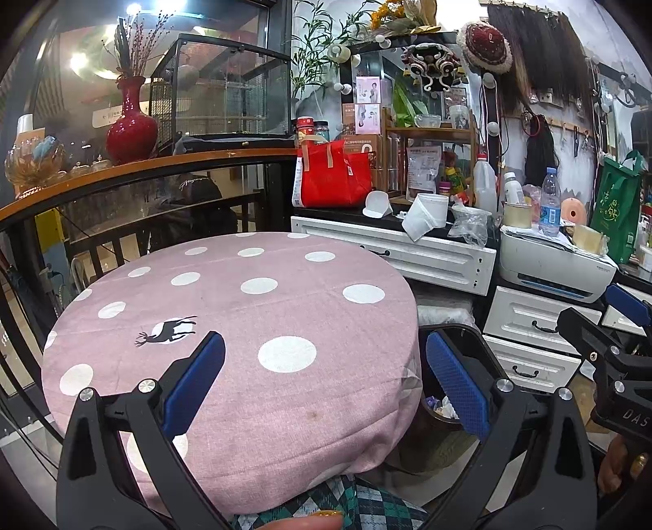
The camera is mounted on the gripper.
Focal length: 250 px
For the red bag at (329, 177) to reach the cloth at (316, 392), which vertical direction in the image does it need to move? down
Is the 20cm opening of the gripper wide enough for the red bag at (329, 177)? no
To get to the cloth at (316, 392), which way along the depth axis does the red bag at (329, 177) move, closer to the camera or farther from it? closer
